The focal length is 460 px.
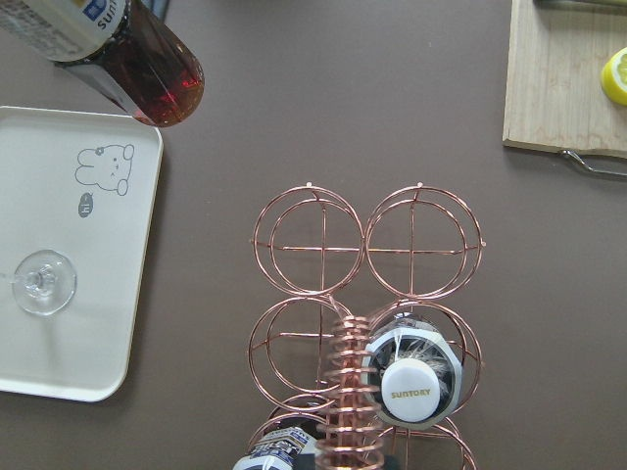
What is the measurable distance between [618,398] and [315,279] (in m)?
0.325

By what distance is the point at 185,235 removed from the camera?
0.495 metres

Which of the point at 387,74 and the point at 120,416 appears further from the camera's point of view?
the point at 387,74

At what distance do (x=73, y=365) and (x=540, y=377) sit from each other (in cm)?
47.8

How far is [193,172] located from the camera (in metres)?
0.507

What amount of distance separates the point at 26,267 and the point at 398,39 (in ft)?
1.592

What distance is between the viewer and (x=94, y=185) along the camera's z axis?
0.507 metres

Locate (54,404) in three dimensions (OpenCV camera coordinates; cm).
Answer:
(-26.8, 17.3, 46.9)

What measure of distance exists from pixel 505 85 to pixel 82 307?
523 mm

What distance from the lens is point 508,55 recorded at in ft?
1.689

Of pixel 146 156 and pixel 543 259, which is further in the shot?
pixel 146 156

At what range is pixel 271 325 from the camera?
1.551 ft

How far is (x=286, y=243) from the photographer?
0.490 meters

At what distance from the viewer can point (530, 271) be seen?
18.74 inches

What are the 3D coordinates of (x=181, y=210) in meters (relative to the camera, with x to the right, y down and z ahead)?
(-0.145, -0.030, 0.500)

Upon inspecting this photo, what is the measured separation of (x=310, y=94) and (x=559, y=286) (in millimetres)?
339

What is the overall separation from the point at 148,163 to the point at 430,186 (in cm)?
31.3

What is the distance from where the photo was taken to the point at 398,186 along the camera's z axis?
1.631 feet

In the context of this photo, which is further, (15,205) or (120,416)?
(15,205)

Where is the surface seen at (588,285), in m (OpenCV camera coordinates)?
(0.285, 0.050, 0.472)

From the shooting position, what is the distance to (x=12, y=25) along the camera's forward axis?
0.708ft
